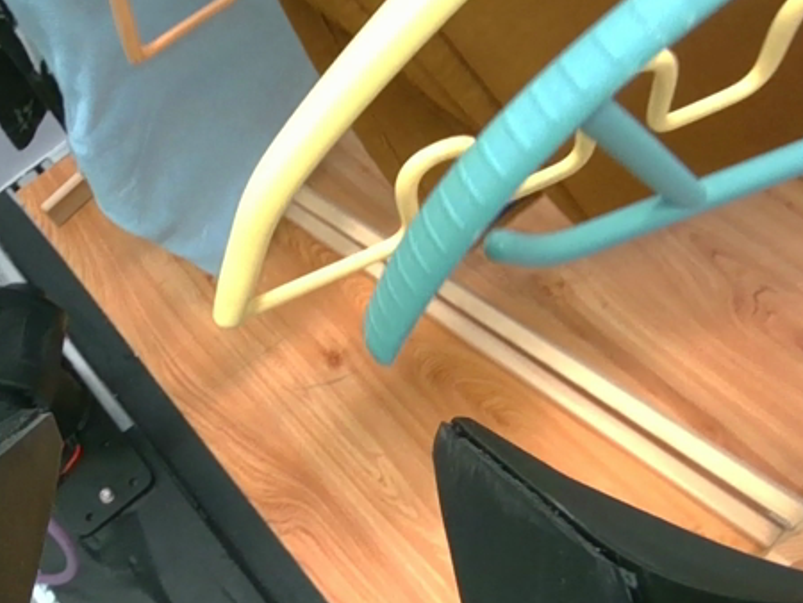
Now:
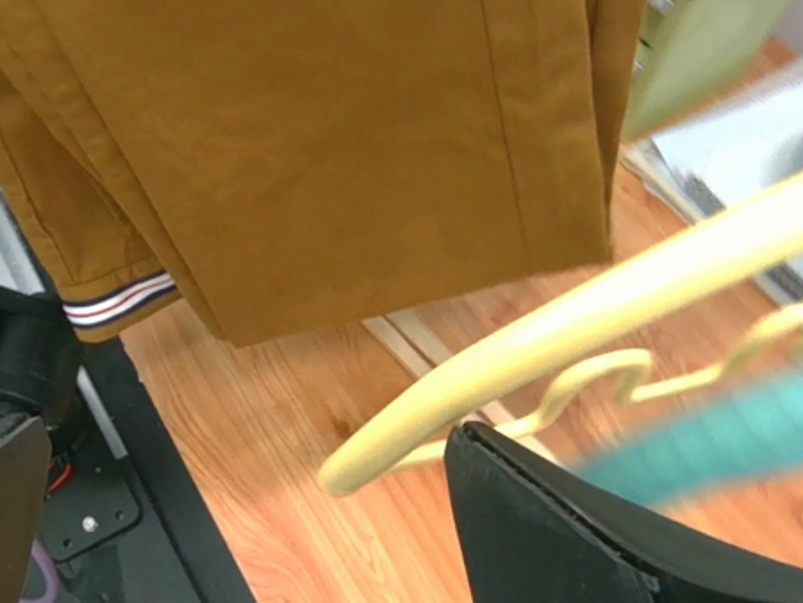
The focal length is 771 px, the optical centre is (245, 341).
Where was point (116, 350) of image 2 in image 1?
[107, 330]
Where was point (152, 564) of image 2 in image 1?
[172, 521]
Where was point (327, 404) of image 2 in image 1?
[314, 337]
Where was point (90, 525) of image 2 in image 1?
[106, 496]
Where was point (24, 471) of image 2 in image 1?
on the gripper
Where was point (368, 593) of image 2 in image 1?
[383, 507]
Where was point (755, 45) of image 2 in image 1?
out of view
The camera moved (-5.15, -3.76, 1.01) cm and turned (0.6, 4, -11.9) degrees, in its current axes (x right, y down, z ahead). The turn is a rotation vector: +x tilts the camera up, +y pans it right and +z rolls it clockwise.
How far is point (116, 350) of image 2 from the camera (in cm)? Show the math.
In image 1: (107, 330)
Lens distortion: small
Corrected for the turn = (107, 330) rotated by (-0.6, -4, 11.9) degrees = (56, 304)
Parallax in x = 56 - 116 = -60 px
Pixels from centre = 56 - 245 = -189 px
Depth = (focal length * move right - pixels from centre * move ahead) / parallax = (771 * (-5.15) - (-189) * 1.01) / (-60) = (-3970.65 - (-190.89)) / (-60) = -3779.76 / (-60) = 63.0 cm
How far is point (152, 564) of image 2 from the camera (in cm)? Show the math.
In image 1: (172, 521)
Lens distortion: small
Corrected for the turn = (172, 521) rotated by (-0.6, -4, 11.9) degrees = (80, 507)
Parallax in x = 80 - 152 = -72 px
Pixels from centre = 80 - 245 = -165 px
Depth = (focal length * move right - pixels from centre * move ahead) / parallax = (771 * (-5.15) - (-165) * 1.01) / (-72) = (-3970.65 - (-166.65)) / (-72) = -3804 / (-72) = 52.8 cm
